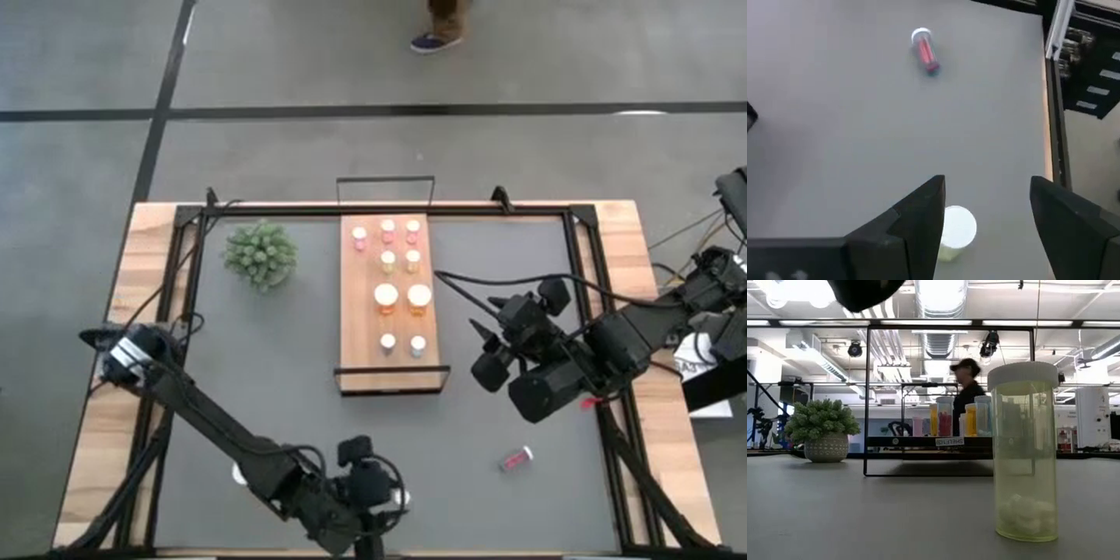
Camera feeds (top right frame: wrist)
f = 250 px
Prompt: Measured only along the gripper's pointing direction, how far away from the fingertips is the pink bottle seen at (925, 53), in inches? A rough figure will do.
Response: about 8 inches

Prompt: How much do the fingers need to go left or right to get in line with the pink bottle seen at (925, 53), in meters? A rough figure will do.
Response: left 0.06 meters

